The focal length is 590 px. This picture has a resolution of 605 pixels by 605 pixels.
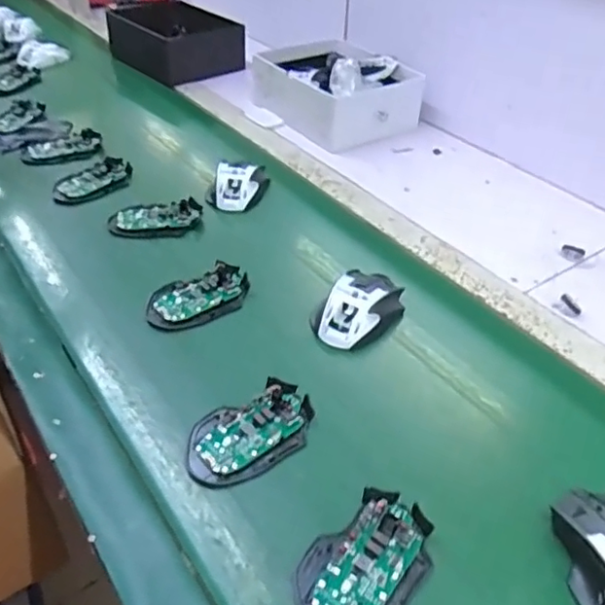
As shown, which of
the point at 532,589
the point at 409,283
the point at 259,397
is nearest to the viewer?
the point at 532,589

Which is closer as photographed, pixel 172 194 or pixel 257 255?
pixel 257 255

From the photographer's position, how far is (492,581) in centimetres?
41.4

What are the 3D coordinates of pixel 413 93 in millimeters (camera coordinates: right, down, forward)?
(181, -340, 963)

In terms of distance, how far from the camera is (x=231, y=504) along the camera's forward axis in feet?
1.52

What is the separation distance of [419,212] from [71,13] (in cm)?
116.6

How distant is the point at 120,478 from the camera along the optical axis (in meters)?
0.47

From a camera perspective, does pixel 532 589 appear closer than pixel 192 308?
Yes

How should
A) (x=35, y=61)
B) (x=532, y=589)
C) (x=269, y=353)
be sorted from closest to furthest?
(x=532, y=589), (x=269, y=353), (x=35, y=61)

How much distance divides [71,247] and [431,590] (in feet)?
1.88

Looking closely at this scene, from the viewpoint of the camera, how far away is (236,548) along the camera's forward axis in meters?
0.44

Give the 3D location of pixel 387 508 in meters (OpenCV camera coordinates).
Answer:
(0.064, 0.154, 0.442)

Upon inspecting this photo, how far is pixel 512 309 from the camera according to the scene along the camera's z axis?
650 mm

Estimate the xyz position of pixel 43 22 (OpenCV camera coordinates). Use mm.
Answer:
(-599, -646, 1364)

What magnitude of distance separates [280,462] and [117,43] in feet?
3.40

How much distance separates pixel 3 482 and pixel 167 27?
1040mm

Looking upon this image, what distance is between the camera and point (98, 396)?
530mm

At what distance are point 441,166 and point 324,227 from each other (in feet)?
0.85

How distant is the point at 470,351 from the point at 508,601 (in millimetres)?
253

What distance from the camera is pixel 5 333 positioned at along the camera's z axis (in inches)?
22.91

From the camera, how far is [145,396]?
54.3 cm

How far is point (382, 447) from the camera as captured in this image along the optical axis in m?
0.51

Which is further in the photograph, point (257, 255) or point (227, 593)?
point (257, 255)
